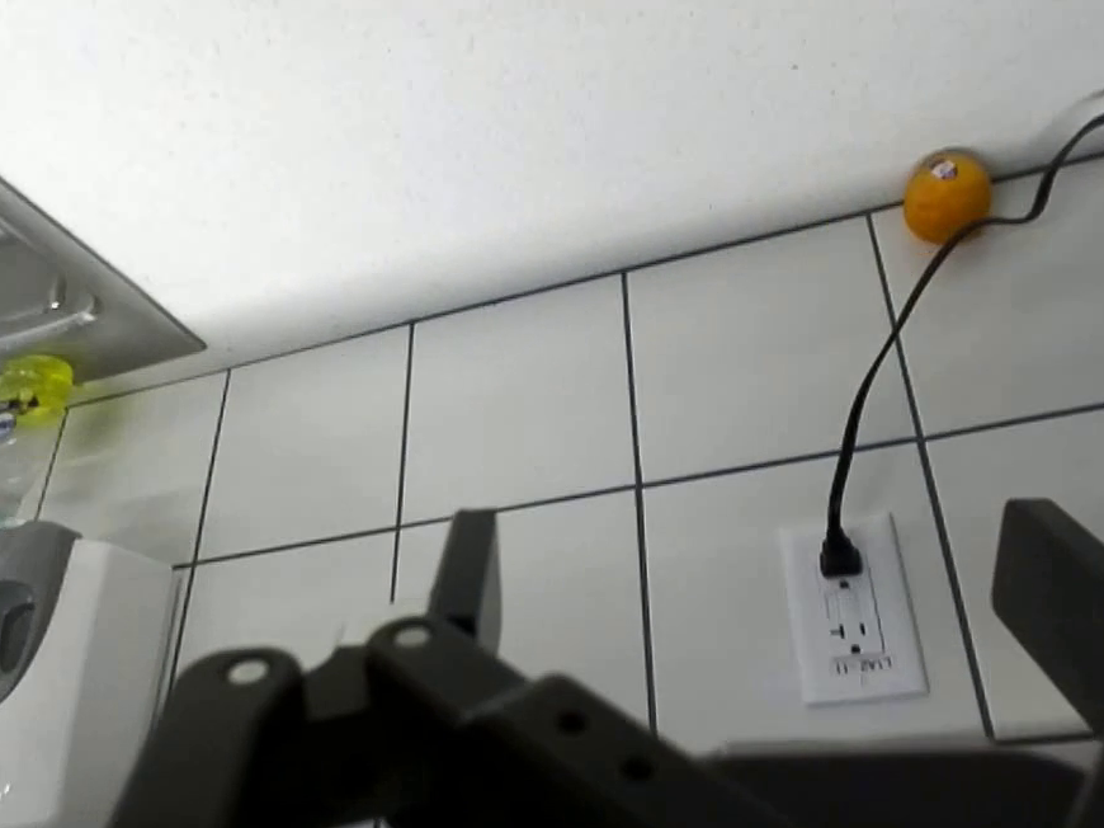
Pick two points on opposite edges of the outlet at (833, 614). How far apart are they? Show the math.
Actual size ≈ 7.6 cm
Edges: (789, 622), (909, 603)
Size in the image = sqrt((909 - 789)^2 + (622 - 603)^2) = 121 px
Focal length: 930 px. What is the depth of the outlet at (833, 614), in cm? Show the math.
Depth = focal length * actual size / size in the image = 930 * 7.6 / 121 = 58.4 cm
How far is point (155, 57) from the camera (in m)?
0.60
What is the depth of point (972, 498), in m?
0.60
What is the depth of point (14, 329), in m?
0.85
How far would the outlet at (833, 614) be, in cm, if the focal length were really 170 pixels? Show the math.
Depth = focal length * actual size / size in the image = 170 * 7.6 / 121 = 10.7 cm
